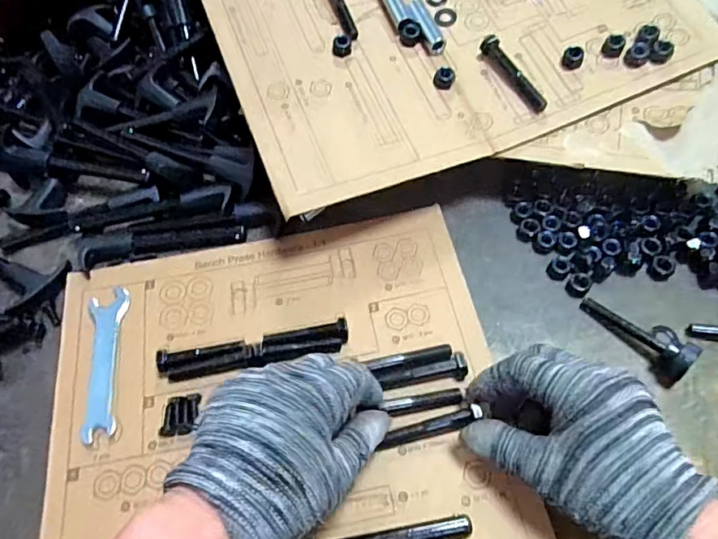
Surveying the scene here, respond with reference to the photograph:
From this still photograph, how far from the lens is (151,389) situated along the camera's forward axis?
359mm

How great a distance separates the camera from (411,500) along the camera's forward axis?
0.315 meters

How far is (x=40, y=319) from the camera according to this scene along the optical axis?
0.393 meters

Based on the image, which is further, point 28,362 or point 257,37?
point 257,37

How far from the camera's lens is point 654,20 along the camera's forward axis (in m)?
0.425

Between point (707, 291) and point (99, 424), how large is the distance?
0.439 m

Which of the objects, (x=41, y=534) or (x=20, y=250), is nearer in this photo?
(x=41, y=534)

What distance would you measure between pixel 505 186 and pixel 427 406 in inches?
8.04

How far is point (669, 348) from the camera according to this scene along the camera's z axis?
1.111 ft

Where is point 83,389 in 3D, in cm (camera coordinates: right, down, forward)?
(-19.2, 8.4, 36.0)

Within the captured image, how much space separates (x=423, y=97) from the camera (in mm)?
423

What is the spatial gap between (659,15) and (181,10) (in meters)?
0.429

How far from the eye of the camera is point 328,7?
0.462 metres

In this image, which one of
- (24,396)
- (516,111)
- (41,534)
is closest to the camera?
(41,534)

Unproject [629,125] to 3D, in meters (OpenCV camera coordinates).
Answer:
(0.210, -0.111, 0.399)

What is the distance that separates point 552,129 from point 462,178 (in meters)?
0.078

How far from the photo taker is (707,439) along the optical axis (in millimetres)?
330

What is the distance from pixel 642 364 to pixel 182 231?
1.183ft

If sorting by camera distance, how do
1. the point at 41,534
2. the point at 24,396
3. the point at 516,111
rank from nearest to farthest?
the point at 41,534 → the point at 24,396 → the point at 516,111

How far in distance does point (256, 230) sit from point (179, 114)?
0.124 metres

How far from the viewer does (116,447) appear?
1.111 ft

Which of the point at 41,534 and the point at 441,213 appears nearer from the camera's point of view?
the point at 41,534

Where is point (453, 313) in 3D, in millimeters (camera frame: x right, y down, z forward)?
(69, 32, 376)
